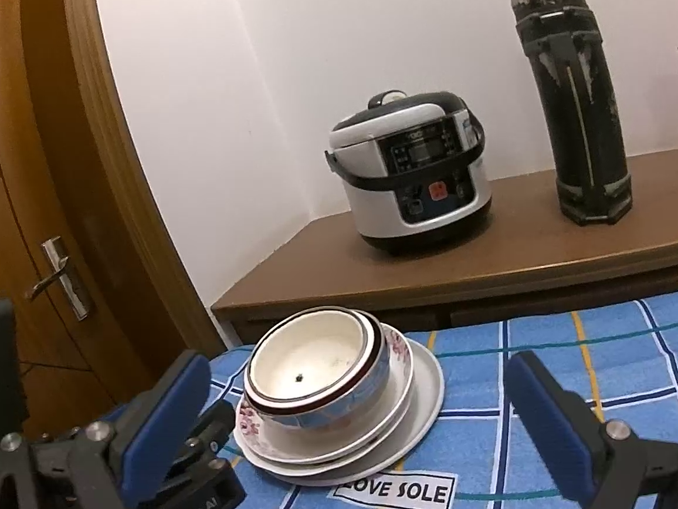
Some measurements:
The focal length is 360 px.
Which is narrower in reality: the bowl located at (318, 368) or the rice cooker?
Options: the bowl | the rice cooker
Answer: the bowl
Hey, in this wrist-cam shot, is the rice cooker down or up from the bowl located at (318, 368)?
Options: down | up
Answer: up
